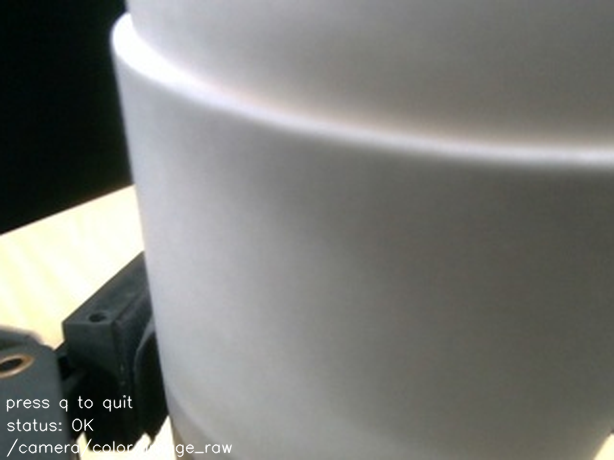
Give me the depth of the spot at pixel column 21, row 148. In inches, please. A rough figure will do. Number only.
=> 26
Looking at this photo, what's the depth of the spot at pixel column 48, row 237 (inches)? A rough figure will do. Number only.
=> 21
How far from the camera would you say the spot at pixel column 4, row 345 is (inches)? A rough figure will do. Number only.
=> 12
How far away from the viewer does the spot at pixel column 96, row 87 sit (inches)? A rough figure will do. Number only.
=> 28
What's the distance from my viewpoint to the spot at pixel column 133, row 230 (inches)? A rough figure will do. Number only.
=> 21
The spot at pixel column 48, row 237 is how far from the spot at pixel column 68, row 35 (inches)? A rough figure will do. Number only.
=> 13
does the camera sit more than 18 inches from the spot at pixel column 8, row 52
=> yes
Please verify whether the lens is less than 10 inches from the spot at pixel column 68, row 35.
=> no
